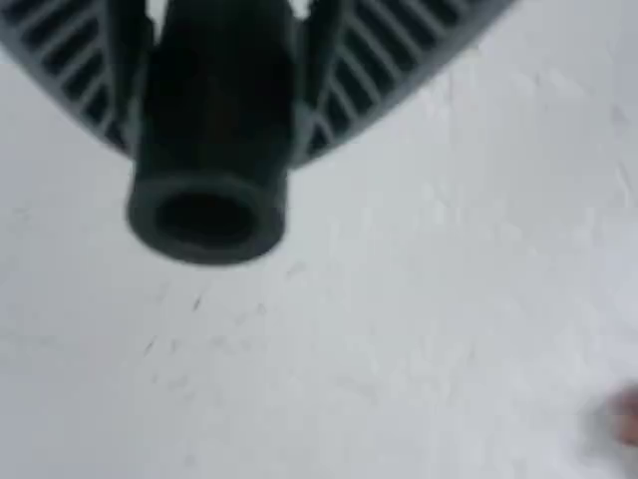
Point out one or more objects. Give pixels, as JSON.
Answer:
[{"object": "black sleeve", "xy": [203, 215]}]

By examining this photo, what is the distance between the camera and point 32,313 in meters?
0.228

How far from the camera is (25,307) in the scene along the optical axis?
228 mm

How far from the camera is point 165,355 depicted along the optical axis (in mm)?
230

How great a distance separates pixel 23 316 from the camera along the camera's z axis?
228mm
